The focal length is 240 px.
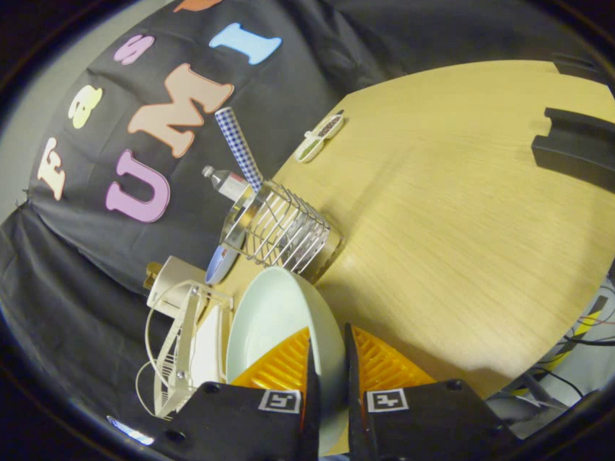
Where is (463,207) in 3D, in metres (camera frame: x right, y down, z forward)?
(0.106, -0.019, 0.137)

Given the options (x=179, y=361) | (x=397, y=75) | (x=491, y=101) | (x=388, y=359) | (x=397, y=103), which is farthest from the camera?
(x=397, y=75)

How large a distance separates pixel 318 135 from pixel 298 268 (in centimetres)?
42.8

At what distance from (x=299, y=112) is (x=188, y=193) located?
564 millimetres

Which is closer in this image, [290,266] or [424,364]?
[424,364]

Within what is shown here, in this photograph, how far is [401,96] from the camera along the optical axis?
327 millimetres

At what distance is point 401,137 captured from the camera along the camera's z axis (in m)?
0.25

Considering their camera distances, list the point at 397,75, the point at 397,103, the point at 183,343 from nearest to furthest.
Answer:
the point at 183,343 < the point at 397,103 < the point at 397,75

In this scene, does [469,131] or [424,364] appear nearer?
[424,364]

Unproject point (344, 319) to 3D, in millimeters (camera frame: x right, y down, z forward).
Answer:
(28, 80, 170)

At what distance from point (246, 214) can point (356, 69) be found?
82.6 cm

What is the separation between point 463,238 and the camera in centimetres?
12.6

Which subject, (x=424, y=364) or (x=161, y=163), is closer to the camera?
(x=424, y=364)

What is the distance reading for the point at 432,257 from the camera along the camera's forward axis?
138 millimetres

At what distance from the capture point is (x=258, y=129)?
2.588 feet

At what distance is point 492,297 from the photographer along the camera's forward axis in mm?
91

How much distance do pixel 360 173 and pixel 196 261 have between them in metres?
0.99

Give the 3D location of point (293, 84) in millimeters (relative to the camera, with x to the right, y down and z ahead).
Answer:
(-71, -596, 691)

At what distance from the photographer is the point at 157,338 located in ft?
2.91

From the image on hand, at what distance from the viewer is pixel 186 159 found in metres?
0.81

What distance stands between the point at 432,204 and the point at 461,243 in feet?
0.17

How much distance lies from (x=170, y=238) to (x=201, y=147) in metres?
0.48

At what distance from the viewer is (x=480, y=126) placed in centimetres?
15.5
